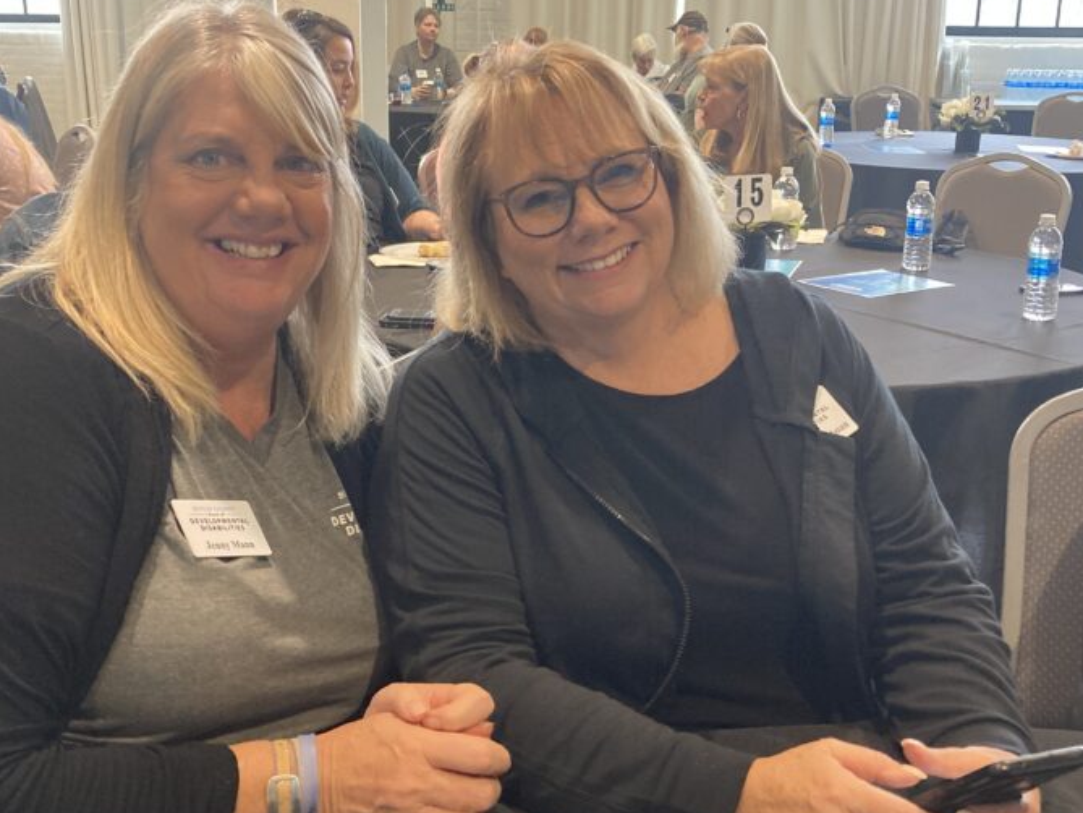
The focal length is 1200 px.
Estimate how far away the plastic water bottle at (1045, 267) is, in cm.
275.0
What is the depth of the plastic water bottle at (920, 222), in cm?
324.8
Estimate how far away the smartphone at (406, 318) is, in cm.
256.8
